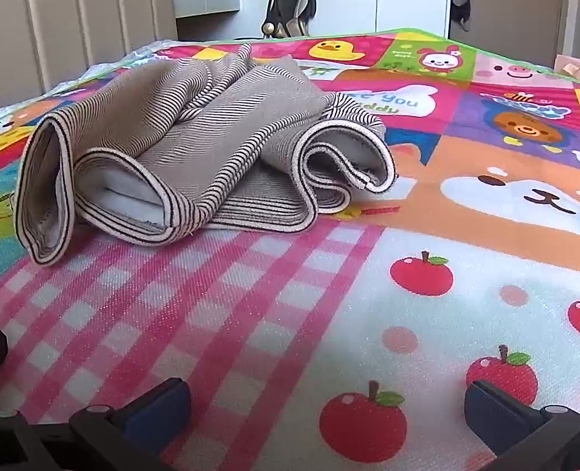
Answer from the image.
**Question:** So how far away from us is the spot at pixel (204, 286) in this picture?
1. 10.5 cm
2. 19.4 cm
3. 3.1 cm
4. 5.7 cm
**Answer:** 2

**Question:** Find the distance between the spot at pixel (397, 430) and the camera.
1. 3.9 cm
2. 7.1 cm
3. 12.8 cm
**Answer:** 3

**Question:** ok so the spot at pixel (247, 252) and the spot at pixel (570, 364), which one is further away from the camera in this shot
1. the spot at pixel (247, 252)
2. the spot at pixel (570, 364)
**Answer:** 1

**Question:** The spot at pixel (96, 248) is how far from the camera?
1. 22.3 cm
2. 12.7 cm
**Answer:** 1

